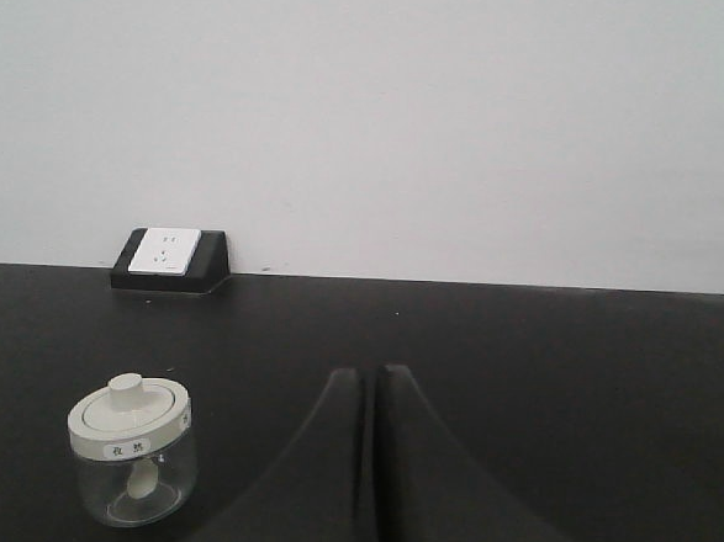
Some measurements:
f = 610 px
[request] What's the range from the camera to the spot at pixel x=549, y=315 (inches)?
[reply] It's 30.4 inches away.
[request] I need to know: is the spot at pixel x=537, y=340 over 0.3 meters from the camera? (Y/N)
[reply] Y.
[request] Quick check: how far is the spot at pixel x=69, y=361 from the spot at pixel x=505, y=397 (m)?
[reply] Somewhere around 0.468 meters.
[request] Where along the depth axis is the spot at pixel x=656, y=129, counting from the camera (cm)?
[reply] Depth: 77.8 centimeters.
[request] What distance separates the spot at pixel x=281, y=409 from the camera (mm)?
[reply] About 581 millimeters from the camera.
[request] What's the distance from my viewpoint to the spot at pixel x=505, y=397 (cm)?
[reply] Roughly 59.3 centimeters.
